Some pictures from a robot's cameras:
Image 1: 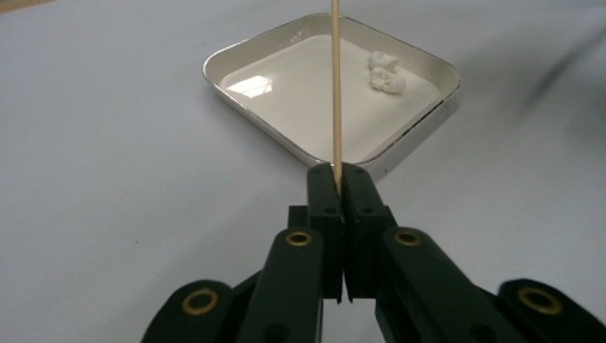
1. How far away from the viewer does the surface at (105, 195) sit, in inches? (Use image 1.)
About 6.8 inches
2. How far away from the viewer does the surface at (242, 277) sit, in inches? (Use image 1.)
About 5.7 inches
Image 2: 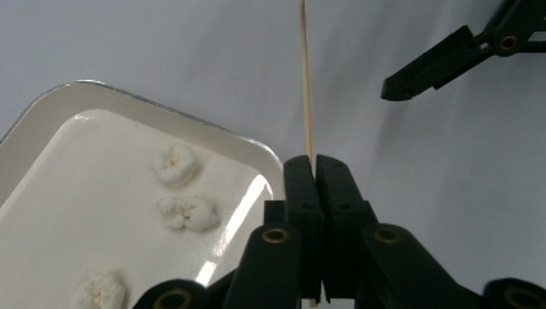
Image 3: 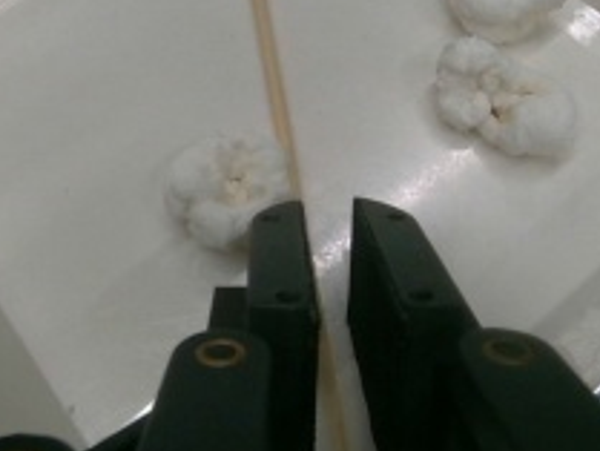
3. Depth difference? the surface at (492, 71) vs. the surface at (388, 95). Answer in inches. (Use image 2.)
About 1.8 inches
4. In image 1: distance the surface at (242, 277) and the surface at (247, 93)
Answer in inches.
About 5.5 inches
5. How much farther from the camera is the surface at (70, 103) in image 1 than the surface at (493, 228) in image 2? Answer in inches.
2.5 inches
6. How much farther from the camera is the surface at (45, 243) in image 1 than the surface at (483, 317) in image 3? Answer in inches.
1.5 inches
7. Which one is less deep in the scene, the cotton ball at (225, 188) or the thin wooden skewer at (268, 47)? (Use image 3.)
The cotton ball
